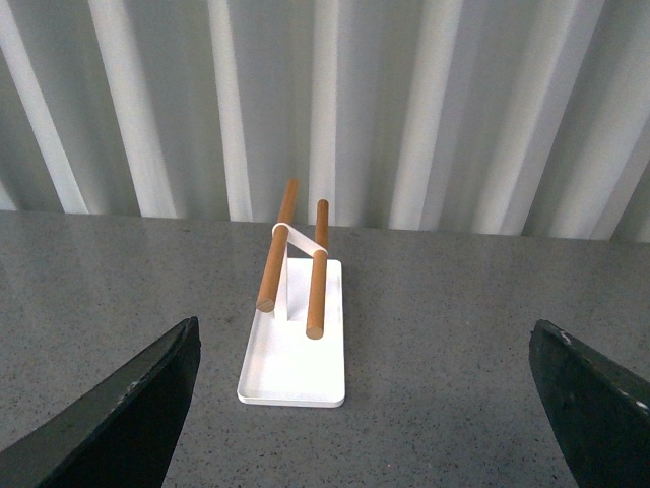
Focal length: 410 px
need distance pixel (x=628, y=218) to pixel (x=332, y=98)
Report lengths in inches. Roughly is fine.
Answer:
~23 inches
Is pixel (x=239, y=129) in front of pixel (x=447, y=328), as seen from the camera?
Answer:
nope
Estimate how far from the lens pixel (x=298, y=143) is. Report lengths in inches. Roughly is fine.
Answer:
~26 inches
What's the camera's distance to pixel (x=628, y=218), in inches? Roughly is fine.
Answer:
~29 inches
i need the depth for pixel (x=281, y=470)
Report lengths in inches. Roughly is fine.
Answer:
~14 inches
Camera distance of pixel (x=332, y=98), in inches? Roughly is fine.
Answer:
~23 inches
